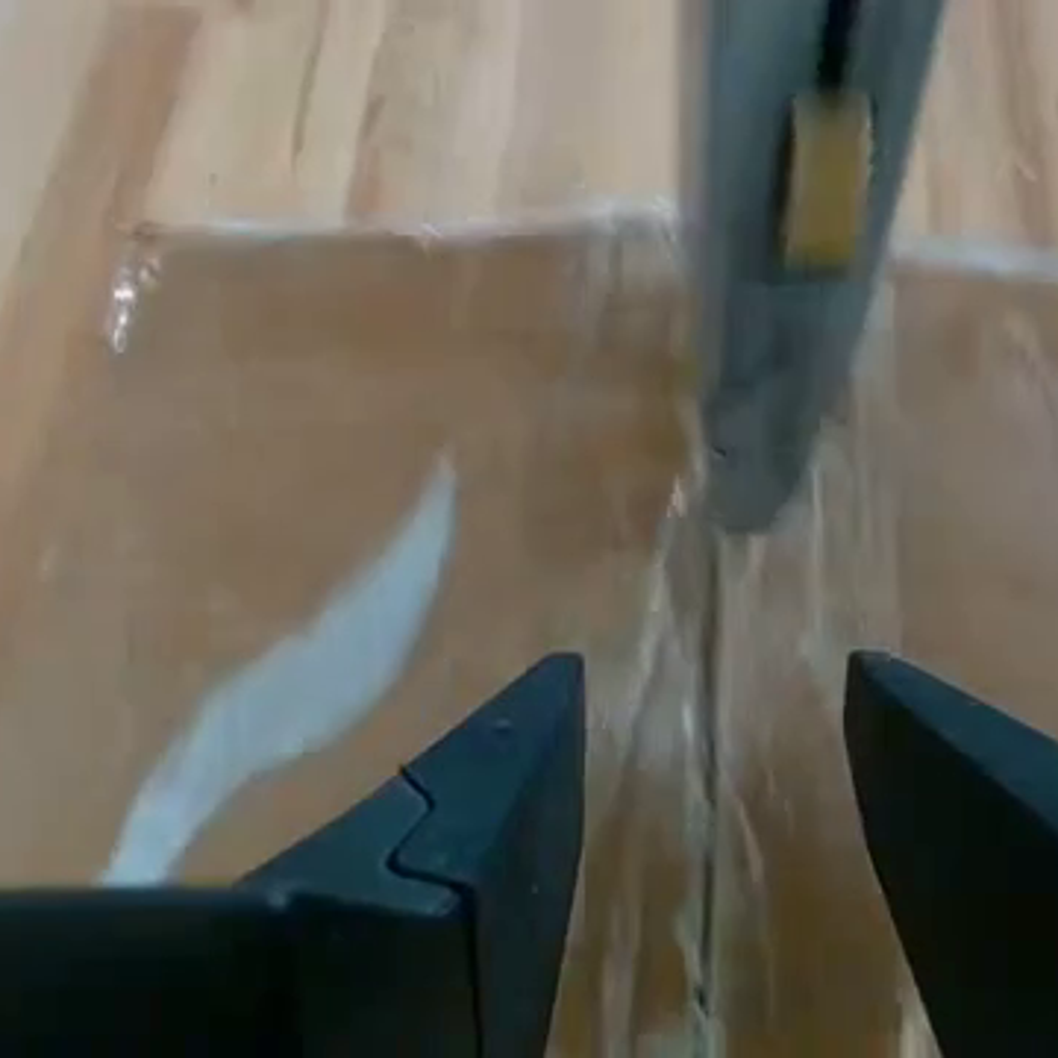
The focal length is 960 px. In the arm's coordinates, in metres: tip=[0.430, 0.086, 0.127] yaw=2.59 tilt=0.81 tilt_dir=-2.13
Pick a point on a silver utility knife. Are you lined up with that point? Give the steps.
Silver utility knife: at (812, 69)
Where the gripper would land if lowered straight down: (685, 852)
Offset right in the picture ~ 0.004 m
Offset up in the picture ~ 0.039 m
Picture right, in the arm's axes = (cos(yaw), sin(yaw)) = (cos(2.59), sin(2.59)) = (-0.852, 0.524)
Picture up, in the arm's axes = (-sin(yaw), cos(yaw)) = (-0.524, -0.852)
Move = offset right * picture right + offset up * picture up = 0.004 * (-0.852, 0.524) + 0.039 * (-0.524, -0.852) = (-0.024, -0.031) m
New position = tip + move = (0.430, 0.086) + (-0.024, -0.031) = (0.406, 0.055) m
Length of the move = sqrt((-0.024)**2 + (-0.031)**2) = 0.039 m
Lined up (within 0.02 m)? 0.039 >= 0.02, so no
